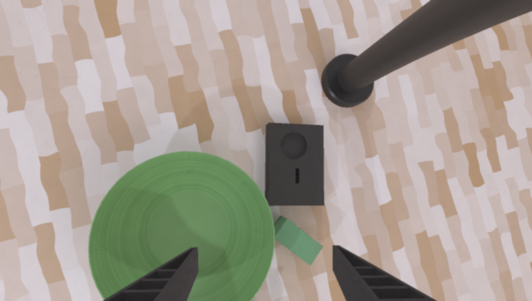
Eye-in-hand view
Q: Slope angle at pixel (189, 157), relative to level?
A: 73°
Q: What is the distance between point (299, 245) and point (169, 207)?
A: 0.199 m
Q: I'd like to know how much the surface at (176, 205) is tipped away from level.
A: 0°
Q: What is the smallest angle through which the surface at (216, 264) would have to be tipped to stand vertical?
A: 48°
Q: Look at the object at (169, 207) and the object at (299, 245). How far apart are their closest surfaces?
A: 0.022 m
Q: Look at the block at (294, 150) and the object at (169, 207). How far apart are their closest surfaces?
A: 0.032 m
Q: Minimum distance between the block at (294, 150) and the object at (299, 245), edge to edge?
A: 0.017 m
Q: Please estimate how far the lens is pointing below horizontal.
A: 77°
